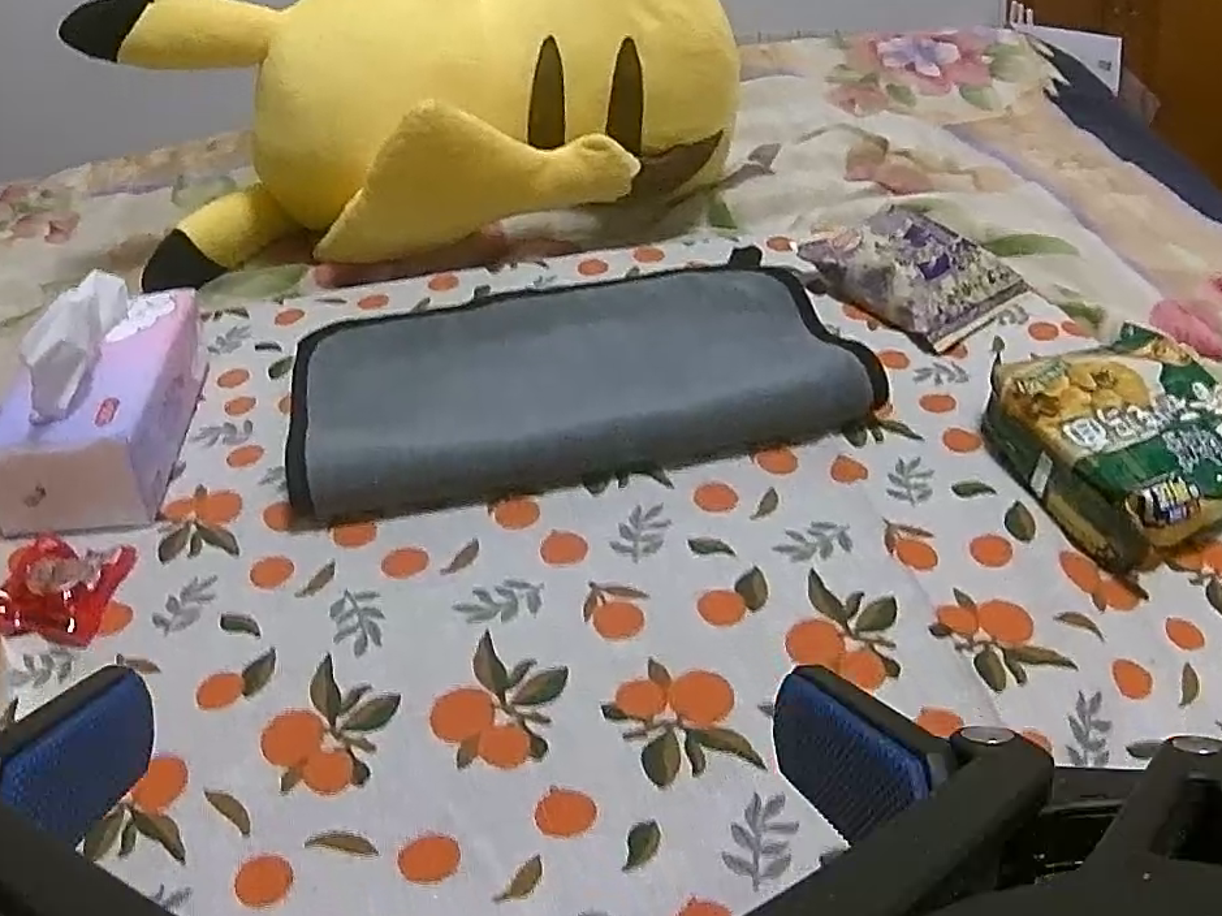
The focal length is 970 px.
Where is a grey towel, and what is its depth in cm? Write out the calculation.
Pixel: (659, 368)
Edge pixels: (289, 432), (837, 336)
Size in pixels = sqrt((837 - 289)^2 + (432 - 336)^2) = 556 px
True size ≈ 30.4 cm
Depth = focal length * true size / size in pixels = 970 * 30.4 / 556 = 53.0 cm
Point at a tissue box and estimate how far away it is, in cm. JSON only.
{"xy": [95, 469], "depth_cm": 44.4}
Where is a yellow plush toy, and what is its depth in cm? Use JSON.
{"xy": [435, 99], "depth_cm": 59.7}
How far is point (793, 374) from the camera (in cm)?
47.2
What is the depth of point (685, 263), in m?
0.64
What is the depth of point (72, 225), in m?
0.88
